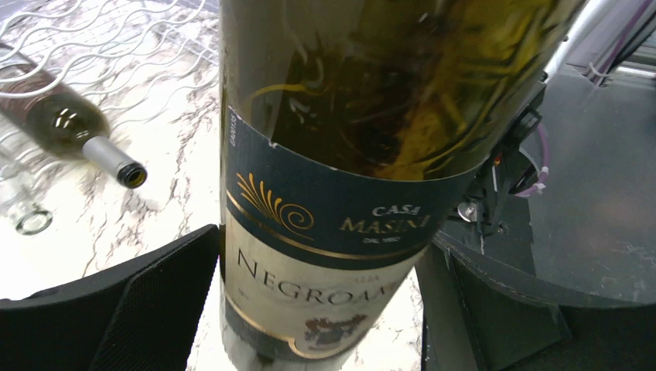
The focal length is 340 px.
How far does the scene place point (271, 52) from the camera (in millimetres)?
62

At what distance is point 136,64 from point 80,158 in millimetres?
220

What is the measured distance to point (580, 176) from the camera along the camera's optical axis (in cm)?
46.0

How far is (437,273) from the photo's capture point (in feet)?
0.38

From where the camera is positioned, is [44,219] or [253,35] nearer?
[253,35]

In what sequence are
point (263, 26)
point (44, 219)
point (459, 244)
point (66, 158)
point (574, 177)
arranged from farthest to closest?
1. point (574, 177)
2. point (66, 158)
3. point (44, 219)
4. point (459, 244)
5. point (263, 26)

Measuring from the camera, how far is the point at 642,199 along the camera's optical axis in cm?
44.4

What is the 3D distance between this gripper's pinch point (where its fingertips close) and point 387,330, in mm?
223

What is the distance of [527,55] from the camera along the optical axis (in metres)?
0.06

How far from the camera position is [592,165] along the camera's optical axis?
0.47 metres

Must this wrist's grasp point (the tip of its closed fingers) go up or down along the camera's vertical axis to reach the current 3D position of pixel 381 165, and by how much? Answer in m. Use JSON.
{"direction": "up", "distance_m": 0.024}

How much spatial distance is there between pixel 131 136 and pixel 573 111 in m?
0.67

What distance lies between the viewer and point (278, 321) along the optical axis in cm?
11.0

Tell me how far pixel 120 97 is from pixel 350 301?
0.52 m

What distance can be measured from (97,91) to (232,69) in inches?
20.49

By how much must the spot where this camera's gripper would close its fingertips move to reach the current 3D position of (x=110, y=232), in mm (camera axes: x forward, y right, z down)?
(211, -232, 28)

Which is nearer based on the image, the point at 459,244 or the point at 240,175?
the point at 240,175

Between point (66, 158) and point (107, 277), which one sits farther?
point (66, 158)

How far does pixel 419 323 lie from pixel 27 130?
0.47m

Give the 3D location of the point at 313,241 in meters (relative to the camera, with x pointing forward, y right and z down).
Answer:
(0.084, -0.004, 0.013)

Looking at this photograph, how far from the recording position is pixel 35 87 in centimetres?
36.3

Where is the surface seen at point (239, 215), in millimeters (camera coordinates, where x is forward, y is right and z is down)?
(92, -25, 7)

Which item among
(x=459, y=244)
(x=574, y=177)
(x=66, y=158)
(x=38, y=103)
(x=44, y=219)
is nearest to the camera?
(x=459, y=244)

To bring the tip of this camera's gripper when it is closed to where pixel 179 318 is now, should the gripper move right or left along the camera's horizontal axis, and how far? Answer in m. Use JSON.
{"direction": "left", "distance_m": 0.042}

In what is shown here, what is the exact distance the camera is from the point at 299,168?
0.07 meters

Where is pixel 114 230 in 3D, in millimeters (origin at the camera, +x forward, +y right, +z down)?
(362, -236, 45)

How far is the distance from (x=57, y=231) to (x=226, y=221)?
1.203 ft
